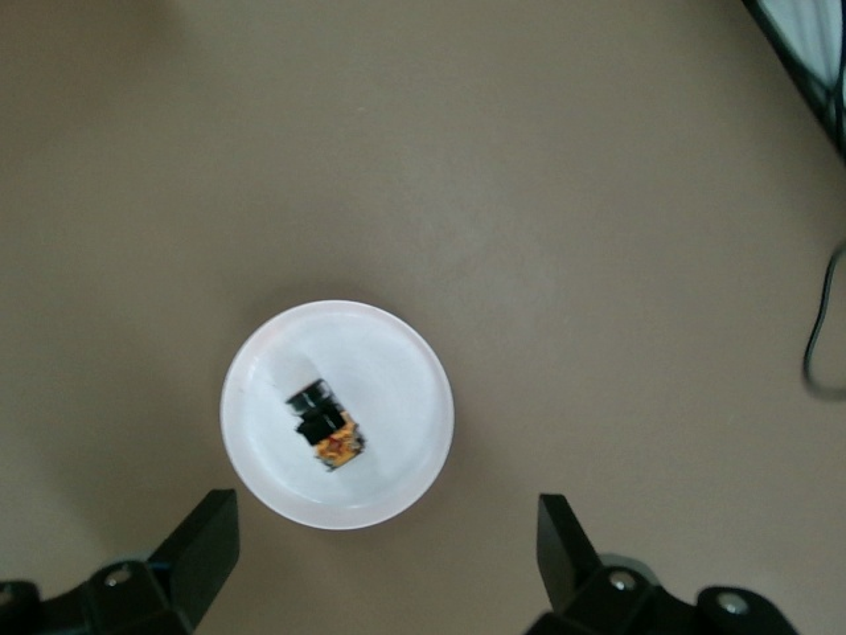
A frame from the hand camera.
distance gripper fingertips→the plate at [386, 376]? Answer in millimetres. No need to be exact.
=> 256
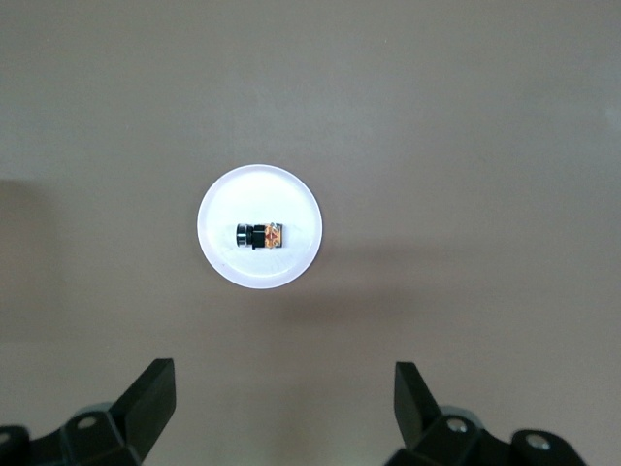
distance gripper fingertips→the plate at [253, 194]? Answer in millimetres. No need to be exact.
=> 424
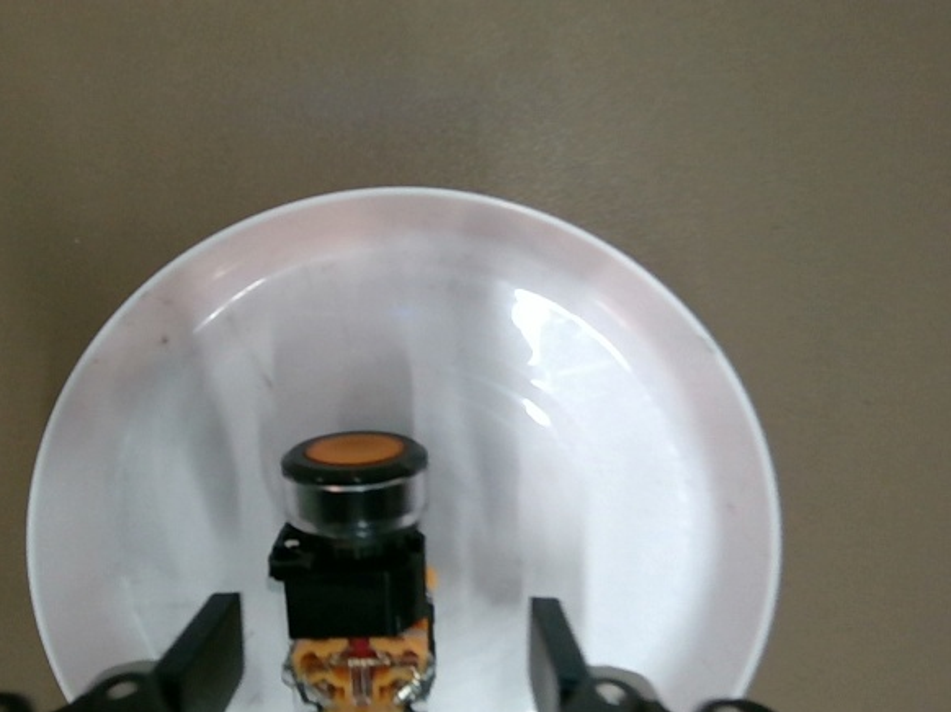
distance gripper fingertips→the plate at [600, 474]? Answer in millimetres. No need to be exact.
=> 68
